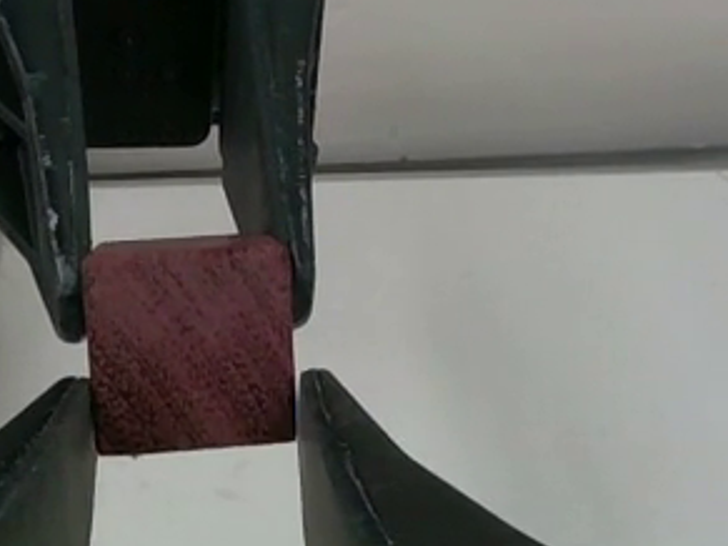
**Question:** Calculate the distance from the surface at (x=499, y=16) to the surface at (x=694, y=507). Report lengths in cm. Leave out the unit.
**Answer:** 40.7

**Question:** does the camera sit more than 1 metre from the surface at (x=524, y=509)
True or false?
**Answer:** False.

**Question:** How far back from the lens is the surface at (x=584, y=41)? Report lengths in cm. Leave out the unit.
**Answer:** 84.4

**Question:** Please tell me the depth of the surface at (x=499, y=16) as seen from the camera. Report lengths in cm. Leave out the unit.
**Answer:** 81.1

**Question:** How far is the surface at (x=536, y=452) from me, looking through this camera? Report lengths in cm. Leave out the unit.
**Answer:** 62.8

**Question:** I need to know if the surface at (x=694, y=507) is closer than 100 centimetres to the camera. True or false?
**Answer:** True.

